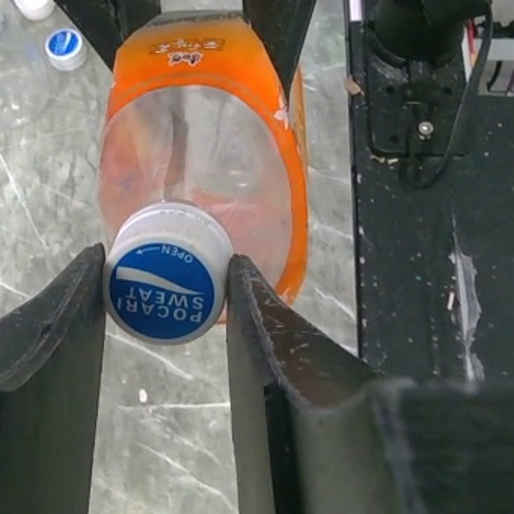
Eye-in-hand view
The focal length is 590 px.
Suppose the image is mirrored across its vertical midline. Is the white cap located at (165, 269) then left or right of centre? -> right
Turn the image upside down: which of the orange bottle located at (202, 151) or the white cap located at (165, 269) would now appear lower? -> the orange bottle
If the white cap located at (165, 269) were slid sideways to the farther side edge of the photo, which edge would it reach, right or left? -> right
